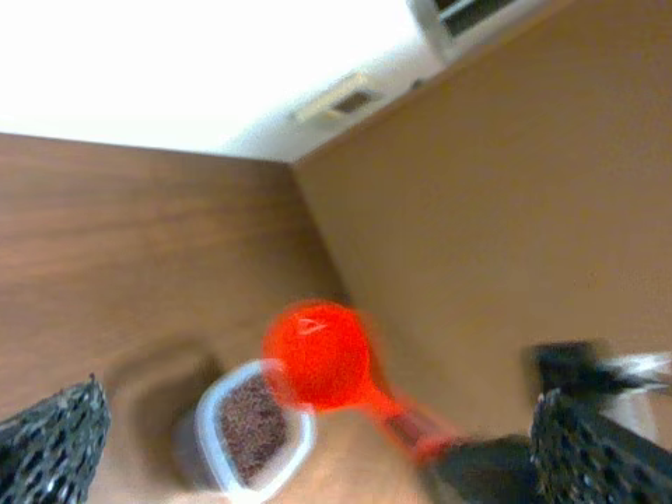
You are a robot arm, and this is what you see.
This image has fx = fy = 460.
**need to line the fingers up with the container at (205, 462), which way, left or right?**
left

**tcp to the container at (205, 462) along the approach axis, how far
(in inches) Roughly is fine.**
9

